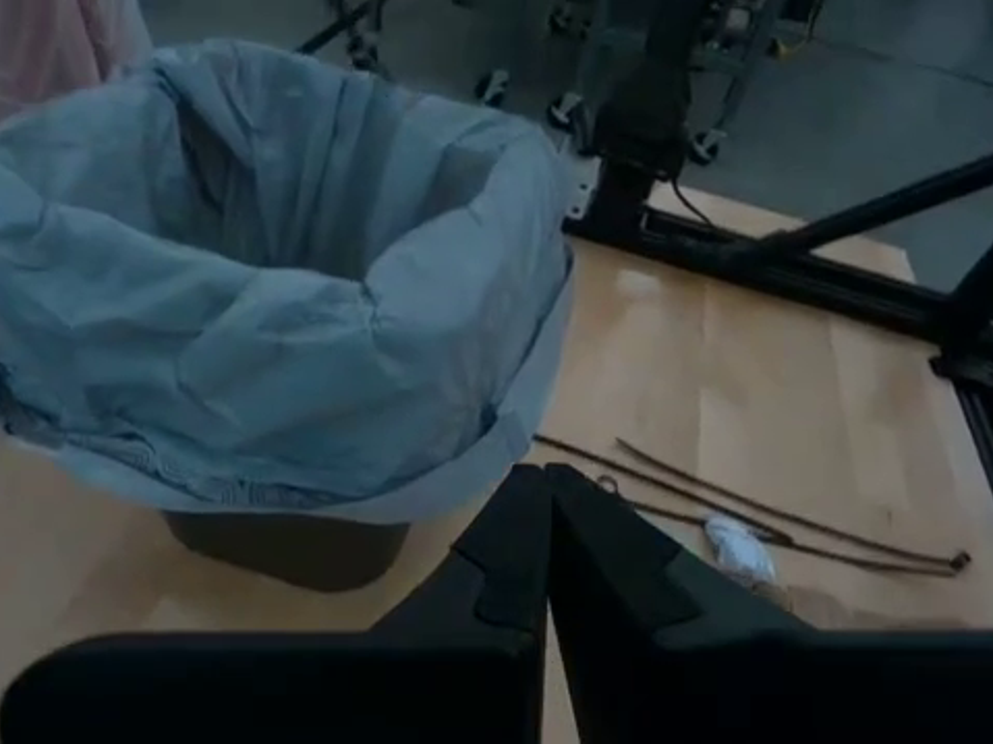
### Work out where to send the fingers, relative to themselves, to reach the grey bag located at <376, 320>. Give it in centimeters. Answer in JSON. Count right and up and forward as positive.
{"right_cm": -4.5, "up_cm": 0.2, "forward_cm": 9.9}

